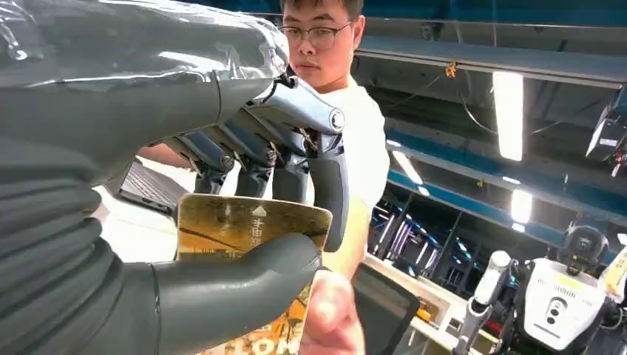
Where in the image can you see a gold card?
[250,227]

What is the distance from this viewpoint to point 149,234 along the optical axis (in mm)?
451

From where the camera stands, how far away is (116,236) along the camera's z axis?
1.376 feet

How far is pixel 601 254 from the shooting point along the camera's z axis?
154.4cm

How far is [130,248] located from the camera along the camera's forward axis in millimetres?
433
